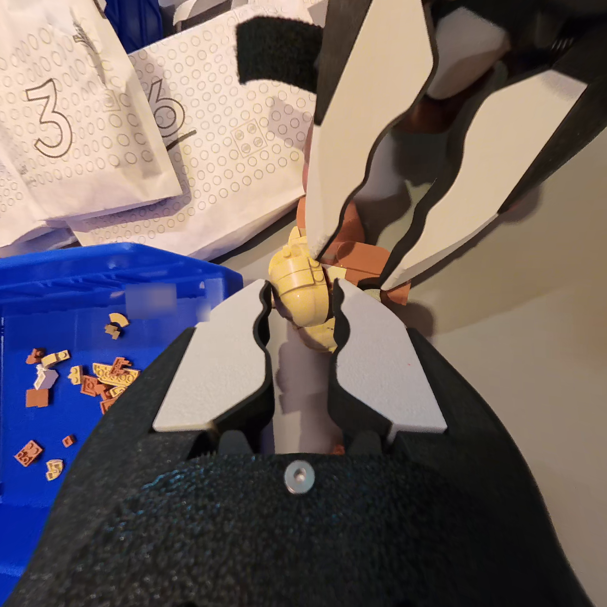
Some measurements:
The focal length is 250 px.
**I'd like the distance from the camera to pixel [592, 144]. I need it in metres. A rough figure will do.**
0.16 m

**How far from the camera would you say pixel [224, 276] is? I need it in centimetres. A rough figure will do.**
16 cm

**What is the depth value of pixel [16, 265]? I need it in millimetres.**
125 mm

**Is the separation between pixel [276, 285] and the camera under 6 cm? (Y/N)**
N

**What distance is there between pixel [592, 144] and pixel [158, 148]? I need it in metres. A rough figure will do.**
0.27 m

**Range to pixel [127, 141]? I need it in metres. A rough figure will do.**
0.15 m

